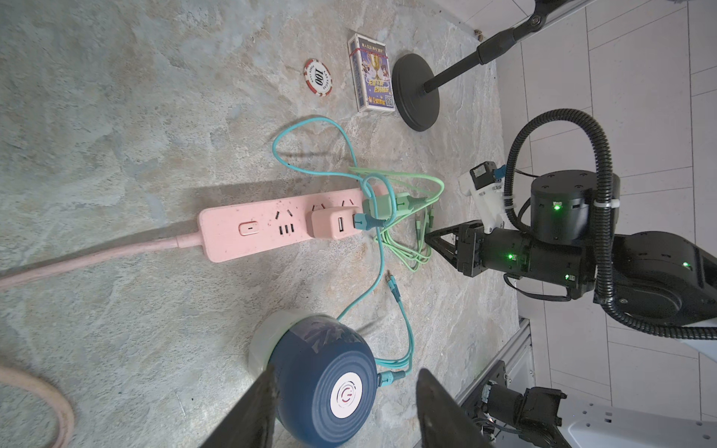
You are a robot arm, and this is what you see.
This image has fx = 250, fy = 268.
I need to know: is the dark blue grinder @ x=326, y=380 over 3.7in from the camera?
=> Yep
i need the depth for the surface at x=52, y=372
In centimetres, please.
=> Approximately 16.7cm
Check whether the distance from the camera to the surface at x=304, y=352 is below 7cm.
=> Nope
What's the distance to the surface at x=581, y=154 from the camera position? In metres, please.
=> Approximately 0.583m
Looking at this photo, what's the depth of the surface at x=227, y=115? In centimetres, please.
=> Approximately 24.1cm
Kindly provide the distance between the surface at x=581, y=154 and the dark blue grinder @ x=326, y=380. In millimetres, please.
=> Approximately 746mm
